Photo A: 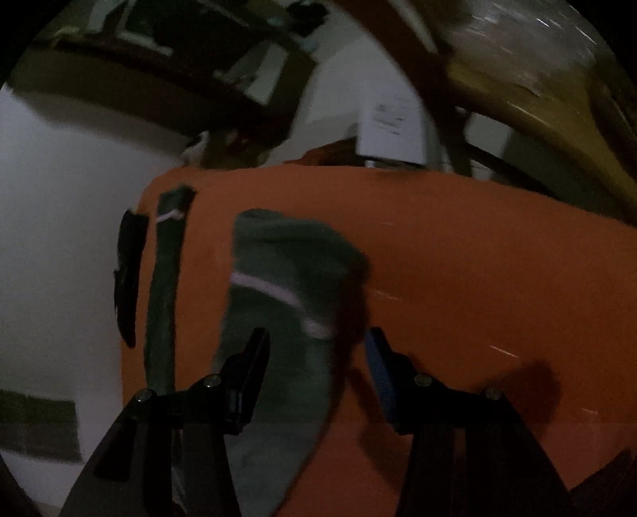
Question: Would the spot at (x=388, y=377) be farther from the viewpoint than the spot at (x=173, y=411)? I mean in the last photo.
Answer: Yes

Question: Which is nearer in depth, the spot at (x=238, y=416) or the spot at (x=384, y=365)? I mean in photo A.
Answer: spot at (x=238, y=416)

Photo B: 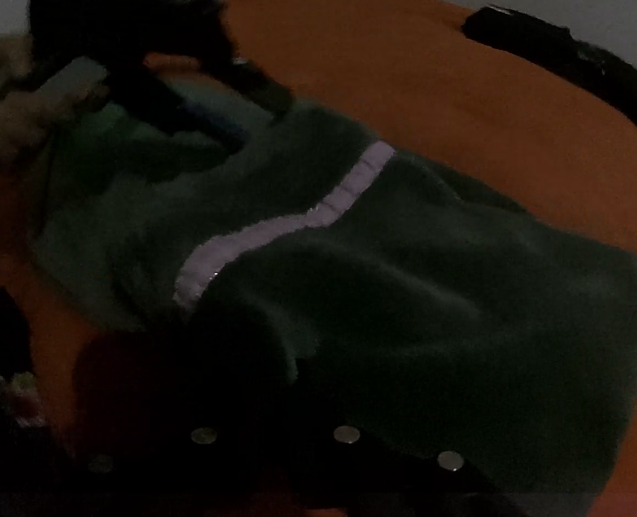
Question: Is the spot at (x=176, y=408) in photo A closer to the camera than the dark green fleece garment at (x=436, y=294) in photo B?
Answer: Yes

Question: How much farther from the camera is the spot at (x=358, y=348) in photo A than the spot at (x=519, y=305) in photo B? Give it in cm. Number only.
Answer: 3.1

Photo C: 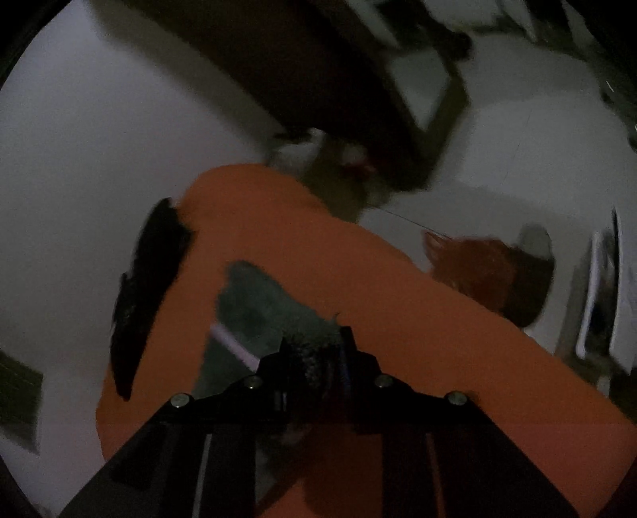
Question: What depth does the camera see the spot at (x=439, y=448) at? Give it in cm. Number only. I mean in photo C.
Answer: 4.8

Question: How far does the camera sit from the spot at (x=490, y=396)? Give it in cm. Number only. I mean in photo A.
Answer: 6.3

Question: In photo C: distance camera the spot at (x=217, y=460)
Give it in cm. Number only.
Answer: 4.5

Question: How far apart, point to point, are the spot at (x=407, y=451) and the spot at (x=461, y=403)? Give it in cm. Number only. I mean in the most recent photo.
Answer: 2.7

